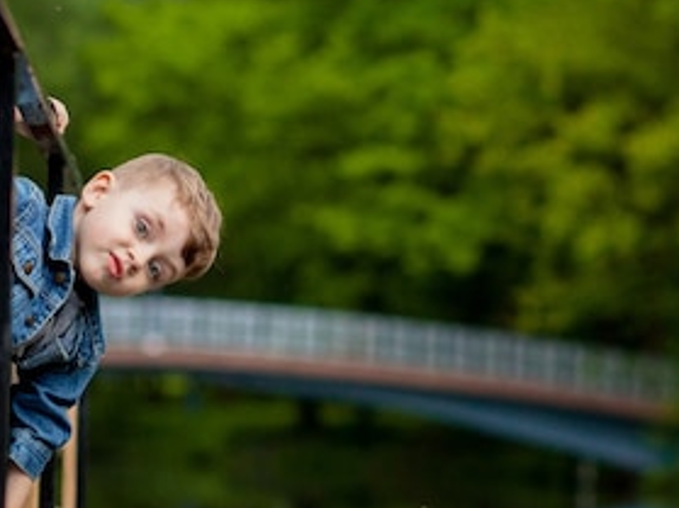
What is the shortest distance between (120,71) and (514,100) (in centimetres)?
780

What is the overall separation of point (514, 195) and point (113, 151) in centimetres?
781

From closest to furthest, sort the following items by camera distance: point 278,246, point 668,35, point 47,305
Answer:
point 47,305 → point 668,35 → point 278,246

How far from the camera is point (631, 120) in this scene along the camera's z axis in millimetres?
27338

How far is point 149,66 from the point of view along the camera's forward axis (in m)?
34.2

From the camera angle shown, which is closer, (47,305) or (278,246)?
(47,305)

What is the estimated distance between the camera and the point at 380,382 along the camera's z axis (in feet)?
99.9

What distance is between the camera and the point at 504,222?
30.8 m

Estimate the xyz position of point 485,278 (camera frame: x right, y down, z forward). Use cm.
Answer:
(165, 28, 3377)

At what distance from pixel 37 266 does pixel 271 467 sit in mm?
28942

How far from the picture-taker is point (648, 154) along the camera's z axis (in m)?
25.9

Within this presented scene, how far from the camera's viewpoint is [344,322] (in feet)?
101

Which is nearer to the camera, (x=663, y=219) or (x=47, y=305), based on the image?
(x=47, y=305)

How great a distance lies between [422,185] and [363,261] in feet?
6.30

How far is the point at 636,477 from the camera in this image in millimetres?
31235

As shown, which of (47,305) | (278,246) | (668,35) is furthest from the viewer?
(278,246)

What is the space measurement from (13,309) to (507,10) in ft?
92.2

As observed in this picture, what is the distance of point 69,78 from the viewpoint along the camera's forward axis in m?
38.1

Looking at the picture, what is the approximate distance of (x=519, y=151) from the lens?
2845cm

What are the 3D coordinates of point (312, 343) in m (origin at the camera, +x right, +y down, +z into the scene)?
(-0.28, 0.93, 30.73)

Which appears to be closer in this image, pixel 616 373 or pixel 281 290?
pixel 616 373

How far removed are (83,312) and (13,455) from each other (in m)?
0.25

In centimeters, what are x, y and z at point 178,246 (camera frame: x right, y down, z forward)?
(-20, -1, 366)
